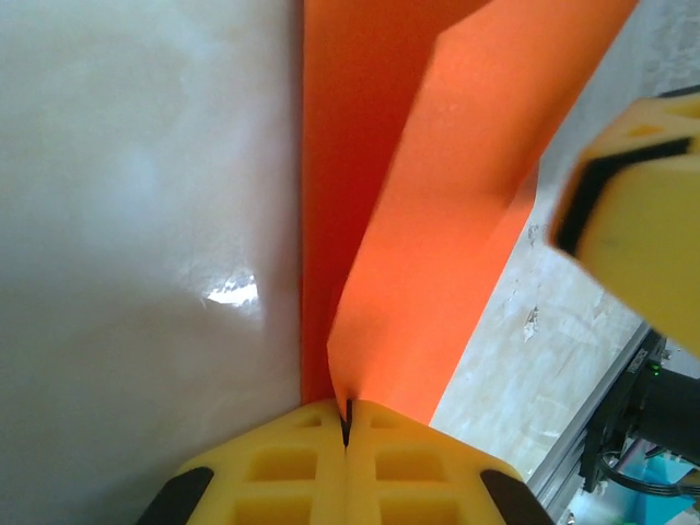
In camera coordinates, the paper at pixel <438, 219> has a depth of 0.100 metres.
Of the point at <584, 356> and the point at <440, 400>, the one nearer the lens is the point at <440, 400>.
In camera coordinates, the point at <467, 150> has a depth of 0.101 metres.
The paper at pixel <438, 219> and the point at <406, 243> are 0.012 metres apart.
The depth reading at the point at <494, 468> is 0.064 metres.
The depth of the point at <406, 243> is 0.094 metres.
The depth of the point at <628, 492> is 0.589 metres.
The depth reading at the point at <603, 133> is 0.069 metres.
